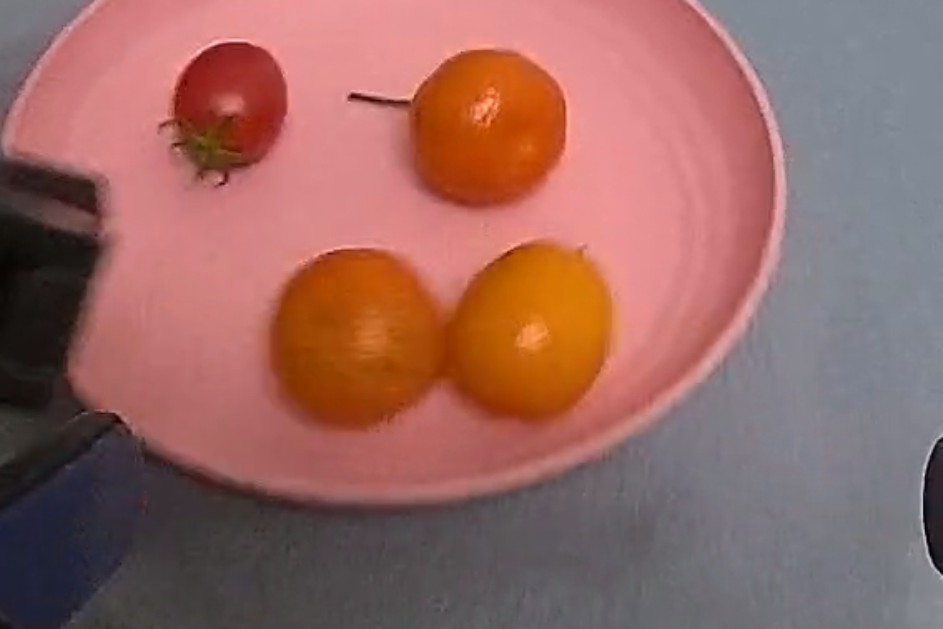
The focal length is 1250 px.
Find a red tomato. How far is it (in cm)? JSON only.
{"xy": [228, 102], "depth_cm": 31.8}
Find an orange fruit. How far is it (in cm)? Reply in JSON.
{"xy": [358, 328], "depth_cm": 26.4}
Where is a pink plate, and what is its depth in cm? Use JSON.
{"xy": [672, 185], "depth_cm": 32.4}
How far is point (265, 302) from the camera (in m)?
0.300
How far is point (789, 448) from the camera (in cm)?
28.4
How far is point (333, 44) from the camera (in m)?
0.358
